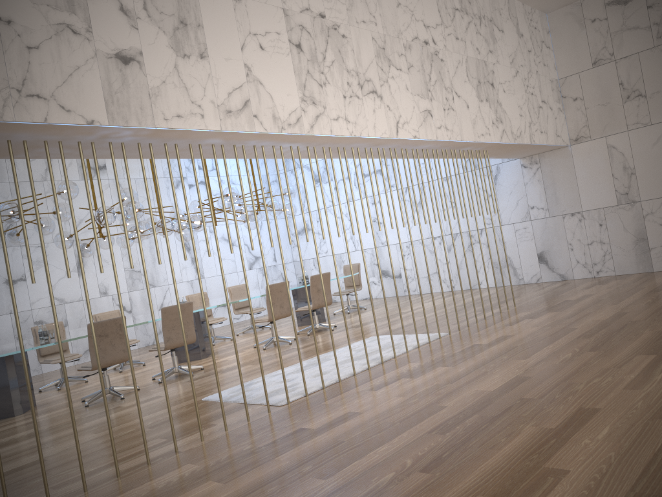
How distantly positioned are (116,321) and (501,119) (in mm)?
6217

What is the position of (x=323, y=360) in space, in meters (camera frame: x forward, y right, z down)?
(7.12, -0.09, 1.38)

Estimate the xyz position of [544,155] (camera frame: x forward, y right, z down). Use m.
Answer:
(11.05, 4.11, -1.79)

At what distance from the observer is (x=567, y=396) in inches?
163

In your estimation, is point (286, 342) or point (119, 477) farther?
point (286, 342)

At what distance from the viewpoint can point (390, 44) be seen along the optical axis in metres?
6.85

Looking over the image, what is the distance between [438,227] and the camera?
12.8m

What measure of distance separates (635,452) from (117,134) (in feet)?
13.2

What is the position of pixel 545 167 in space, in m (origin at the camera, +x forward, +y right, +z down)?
(11.06, 4.13, -1.55)

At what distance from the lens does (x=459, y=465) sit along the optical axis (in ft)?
10.7

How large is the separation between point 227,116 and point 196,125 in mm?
346

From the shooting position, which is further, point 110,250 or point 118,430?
point 118,430

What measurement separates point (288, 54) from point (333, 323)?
570 cm

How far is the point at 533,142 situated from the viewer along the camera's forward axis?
9479 millimetres

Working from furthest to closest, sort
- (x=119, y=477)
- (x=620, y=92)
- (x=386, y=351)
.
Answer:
(x=620, y=92)
(x=386, y=351)
(x=119, y=477)

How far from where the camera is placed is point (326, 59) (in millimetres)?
5963

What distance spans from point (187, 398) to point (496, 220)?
7757 millimetres

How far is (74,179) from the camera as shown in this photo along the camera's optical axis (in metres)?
12.0

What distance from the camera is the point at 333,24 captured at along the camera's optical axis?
6.13 m

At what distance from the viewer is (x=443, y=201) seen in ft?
41.5

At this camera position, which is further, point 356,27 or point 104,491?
point 356,27

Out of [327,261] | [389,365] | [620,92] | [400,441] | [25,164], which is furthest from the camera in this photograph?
[327,261]

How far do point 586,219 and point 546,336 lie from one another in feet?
17.1
